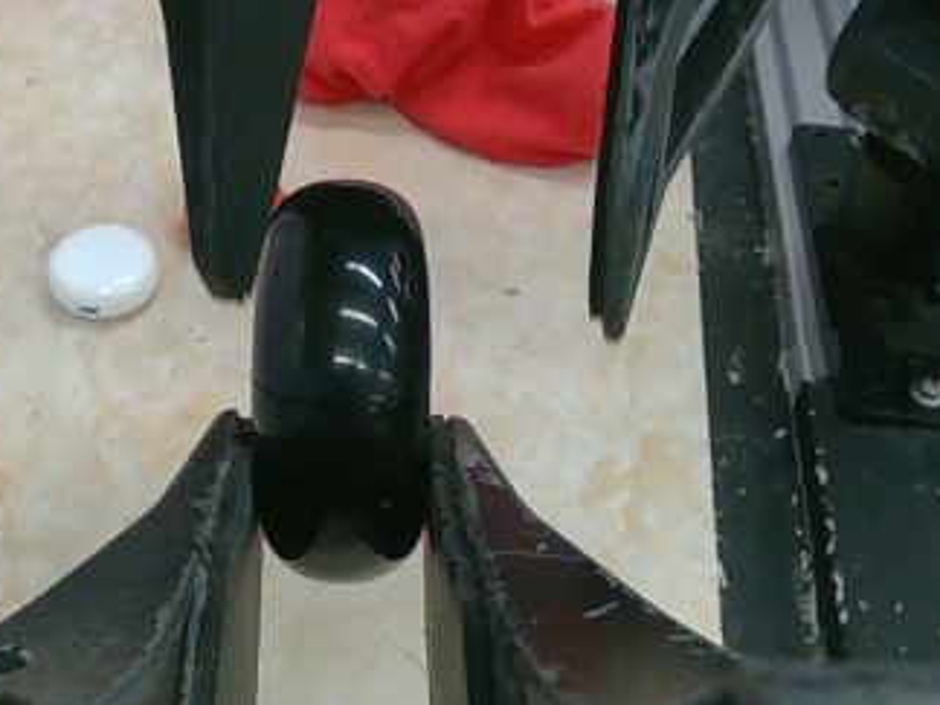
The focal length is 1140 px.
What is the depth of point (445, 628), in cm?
11.9
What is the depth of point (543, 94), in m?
0.565
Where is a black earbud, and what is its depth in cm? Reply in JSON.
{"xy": [343, 282], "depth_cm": 12.7}
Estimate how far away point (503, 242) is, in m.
0.540
